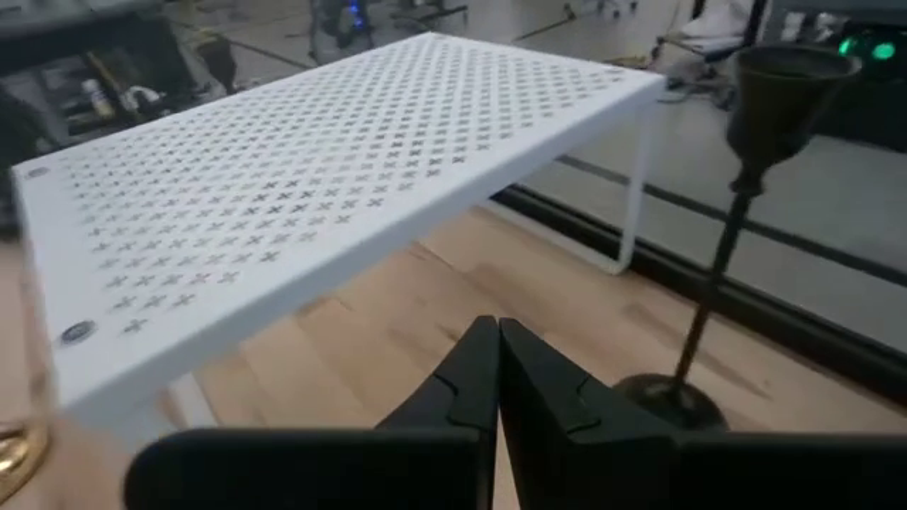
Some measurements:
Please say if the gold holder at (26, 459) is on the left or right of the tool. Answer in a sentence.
The gold holder at (26, 459) is positioned to the gripper's left.

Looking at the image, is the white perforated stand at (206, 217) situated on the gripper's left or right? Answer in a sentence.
To reach the white perforated stand at (206, 217), the hand has to go left.

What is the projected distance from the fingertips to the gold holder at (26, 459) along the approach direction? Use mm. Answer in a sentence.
In the gripper's forward direction, the gap from the tips to the gold holder at (26, 459) measures 132 millimetres.

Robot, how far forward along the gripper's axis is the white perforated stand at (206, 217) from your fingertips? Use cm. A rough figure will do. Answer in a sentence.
Moving straight along its axis, the tool tip reaches the level of the white perforated stand at (206, 217) after 10 centimetres.

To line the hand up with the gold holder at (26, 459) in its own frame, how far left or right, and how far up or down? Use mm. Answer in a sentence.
To line the gripper up with the gold holder at (26, 459) in its own frame, it should move 283 millimetres left and 167 millimetres down.

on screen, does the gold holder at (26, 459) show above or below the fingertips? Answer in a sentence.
The gold holder at (26, 459) appears below the fingertips in the picture.

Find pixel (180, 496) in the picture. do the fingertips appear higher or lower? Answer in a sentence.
The fingertips are higher in the picture.

